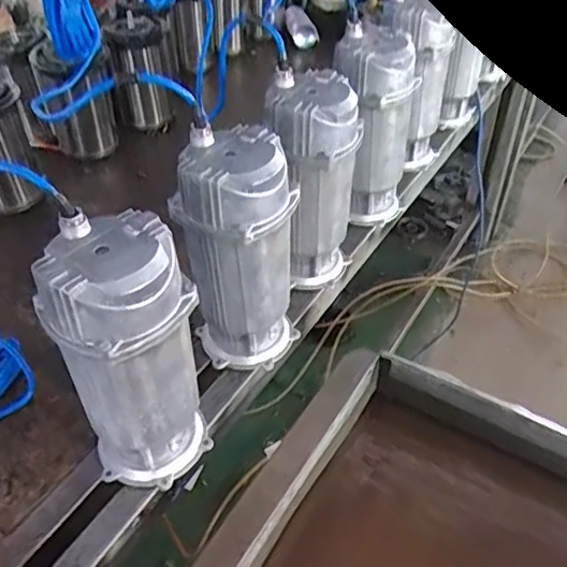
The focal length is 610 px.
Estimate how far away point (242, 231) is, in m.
0.699
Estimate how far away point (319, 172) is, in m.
0.807
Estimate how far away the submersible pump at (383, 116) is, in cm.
98.3
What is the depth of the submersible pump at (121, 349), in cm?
63.3
